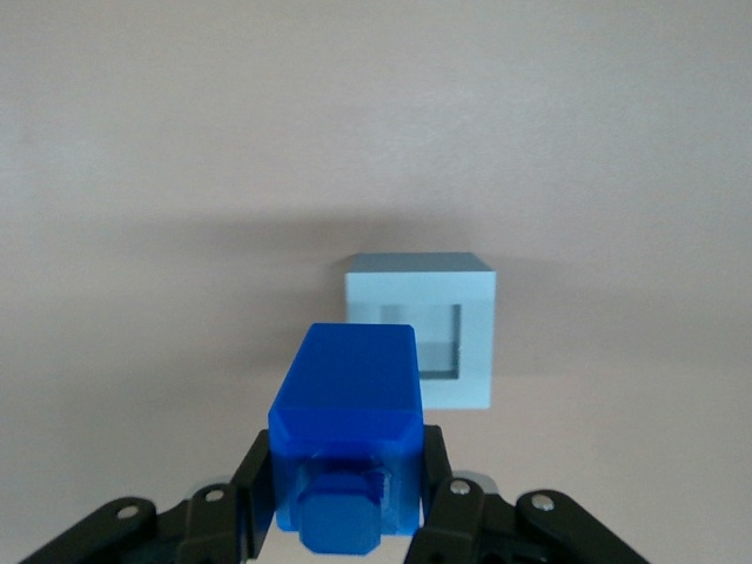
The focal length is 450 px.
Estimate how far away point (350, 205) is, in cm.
34.0
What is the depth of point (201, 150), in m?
0.33
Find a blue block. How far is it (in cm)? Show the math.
Pixel: (346, 414)
Edges: (270, 438), (422, 438)
Size in pixels = 422 - 270 = 152 px
Actual size ~ 4.5 cm
Depth = focal length * actual size / size in pixels = 450 * 4.5 / 152 = 13.3 cm
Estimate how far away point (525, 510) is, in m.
0.10
